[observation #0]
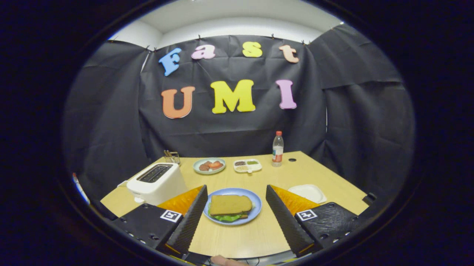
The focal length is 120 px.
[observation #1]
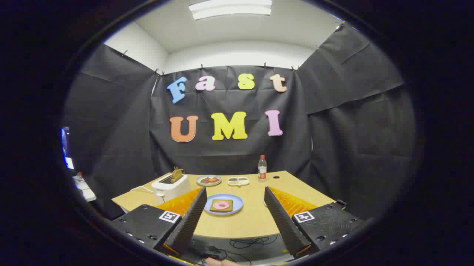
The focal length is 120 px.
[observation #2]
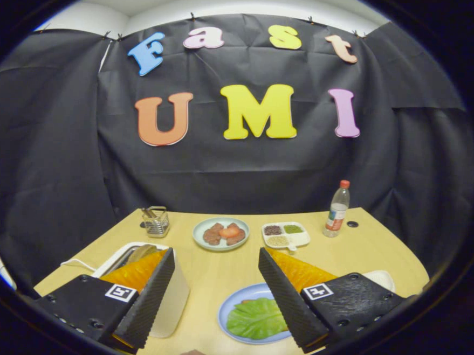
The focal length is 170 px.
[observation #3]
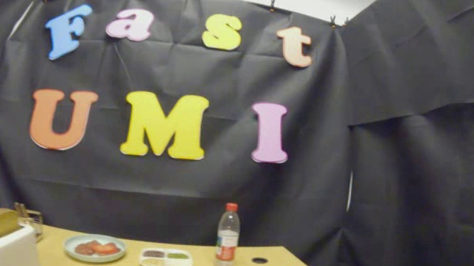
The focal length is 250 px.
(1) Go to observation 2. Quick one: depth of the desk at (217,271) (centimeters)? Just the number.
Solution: 39.9
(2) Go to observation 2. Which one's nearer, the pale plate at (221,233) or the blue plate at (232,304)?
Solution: blue plate
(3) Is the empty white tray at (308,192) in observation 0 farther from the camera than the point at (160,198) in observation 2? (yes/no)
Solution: No
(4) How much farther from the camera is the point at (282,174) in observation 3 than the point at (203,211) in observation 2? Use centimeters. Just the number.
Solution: 24.0
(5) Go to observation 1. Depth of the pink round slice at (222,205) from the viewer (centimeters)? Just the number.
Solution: 45.1
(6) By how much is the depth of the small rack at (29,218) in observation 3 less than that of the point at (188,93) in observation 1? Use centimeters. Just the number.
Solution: 65.5
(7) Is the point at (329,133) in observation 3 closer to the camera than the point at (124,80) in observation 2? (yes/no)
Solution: No
